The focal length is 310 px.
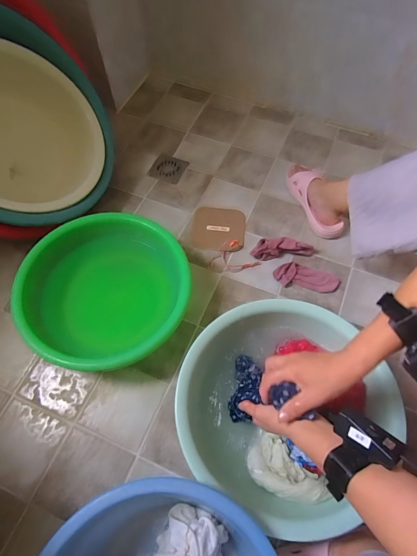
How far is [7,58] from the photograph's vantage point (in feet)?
2.48

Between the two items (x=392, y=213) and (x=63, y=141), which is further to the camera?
(x=63, y=141)

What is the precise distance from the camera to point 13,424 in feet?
2.05

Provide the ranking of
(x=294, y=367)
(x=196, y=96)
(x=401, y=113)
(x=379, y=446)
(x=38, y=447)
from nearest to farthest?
(x=379, y=446) < (x=294, y=367) < (x=38, y=447) < (x=401, y=113) < (x=196, y=96)

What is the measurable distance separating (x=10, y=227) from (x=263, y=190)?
2.168 ft

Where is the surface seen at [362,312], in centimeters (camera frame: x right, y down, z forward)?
(36.9, 8.9, 73.5)

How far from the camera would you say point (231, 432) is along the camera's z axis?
567 millimetres

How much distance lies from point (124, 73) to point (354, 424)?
1227 mm

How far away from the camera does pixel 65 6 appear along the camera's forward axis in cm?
93.9

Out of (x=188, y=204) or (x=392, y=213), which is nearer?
(x=392, y=213)

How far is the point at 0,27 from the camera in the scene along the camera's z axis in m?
0.73

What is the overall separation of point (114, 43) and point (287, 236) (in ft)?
2.70

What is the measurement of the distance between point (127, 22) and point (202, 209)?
63.9 cm

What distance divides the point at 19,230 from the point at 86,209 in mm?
159

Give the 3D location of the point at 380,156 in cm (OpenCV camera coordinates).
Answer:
(54.7, -37.4, 102.6)

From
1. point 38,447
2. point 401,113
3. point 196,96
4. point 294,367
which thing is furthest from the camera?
point 196,96

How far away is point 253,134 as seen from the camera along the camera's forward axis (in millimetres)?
1045

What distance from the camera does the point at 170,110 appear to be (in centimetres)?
108.8

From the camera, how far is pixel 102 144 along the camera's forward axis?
34.05 inches

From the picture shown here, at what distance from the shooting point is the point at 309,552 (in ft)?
1.59

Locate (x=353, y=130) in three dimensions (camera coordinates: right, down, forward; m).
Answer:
(0.473, -0.468, 1.055)

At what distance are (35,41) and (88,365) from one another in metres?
0.76

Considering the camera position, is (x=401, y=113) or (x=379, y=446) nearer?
(x=379, y=446)
